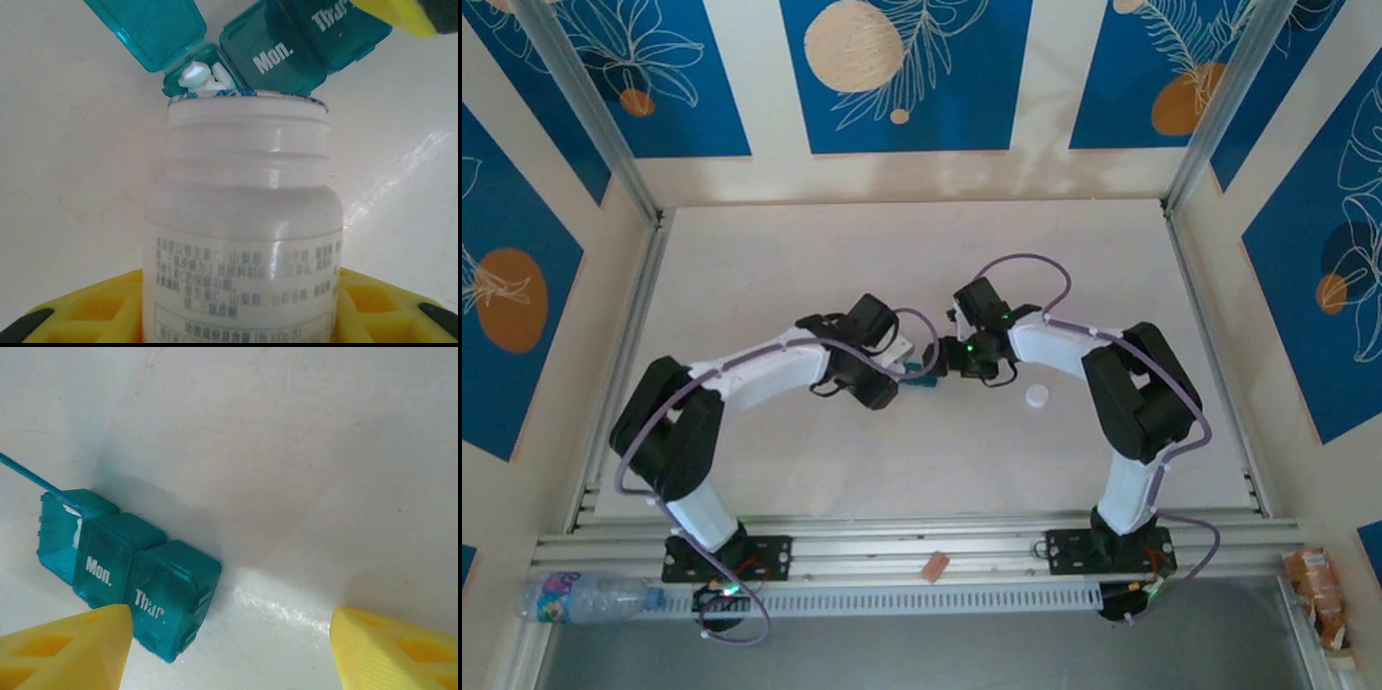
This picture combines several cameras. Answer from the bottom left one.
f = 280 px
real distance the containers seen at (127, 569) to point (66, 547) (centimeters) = 5
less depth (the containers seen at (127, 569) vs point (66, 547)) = containers seen at (127, 569)
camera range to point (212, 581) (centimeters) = 10
